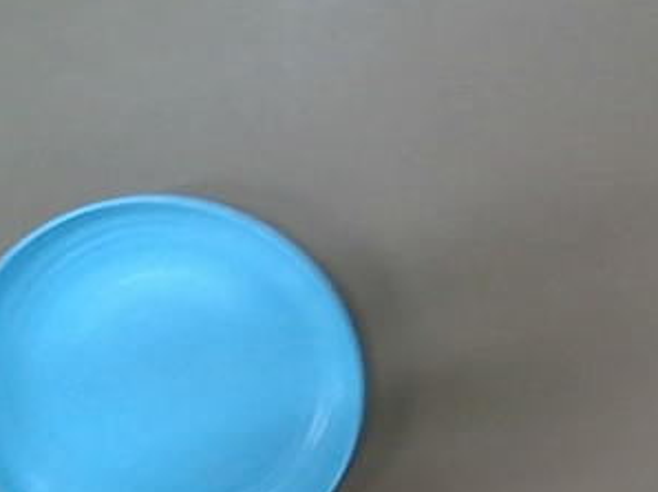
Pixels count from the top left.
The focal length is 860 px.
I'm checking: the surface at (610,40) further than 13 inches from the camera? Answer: yes
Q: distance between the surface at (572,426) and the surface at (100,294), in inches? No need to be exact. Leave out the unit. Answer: 10
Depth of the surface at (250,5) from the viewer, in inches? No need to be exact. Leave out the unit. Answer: 17
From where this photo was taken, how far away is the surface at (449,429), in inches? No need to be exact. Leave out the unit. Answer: 18
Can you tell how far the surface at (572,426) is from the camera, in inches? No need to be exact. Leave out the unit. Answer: 18
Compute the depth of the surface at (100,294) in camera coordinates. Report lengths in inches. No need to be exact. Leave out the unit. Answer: 17
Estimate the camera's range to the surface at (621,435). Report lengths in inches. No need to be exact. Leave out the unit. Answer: 18
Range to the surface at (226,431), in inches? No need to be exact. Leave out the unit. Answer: 18
